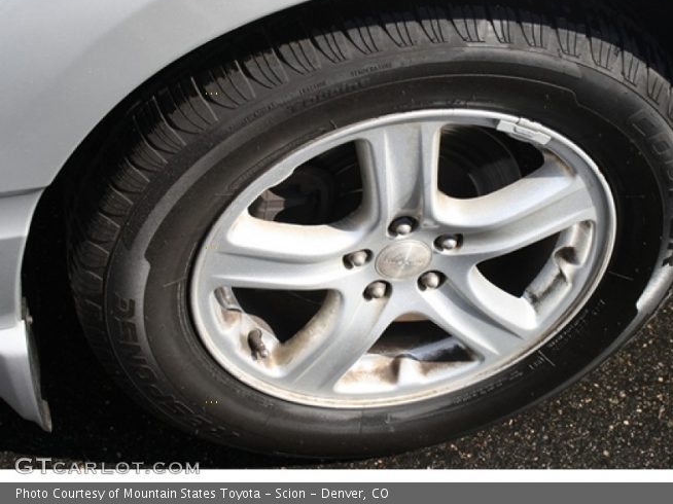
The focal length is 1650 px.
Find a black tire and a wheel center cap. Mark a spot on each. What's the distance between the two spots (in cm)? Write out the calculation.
Black tire: at (353, 85), depth ≈ 158.3 cm
Wheel center cap: at (403, 259), depth ≈ 178.1 cm
Difference across the image ≈ 18.1 cm
Depth difference = 178.1 − 158.3 = 19.8 cm
Straight-line distance = √(difference across the image² + depth difference²) = √(18.1² + 19.8²) = 26.8 cm
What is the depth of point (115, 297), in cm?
169.7
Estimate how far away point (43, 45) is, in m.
1.50
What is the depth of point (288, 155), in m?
1.62
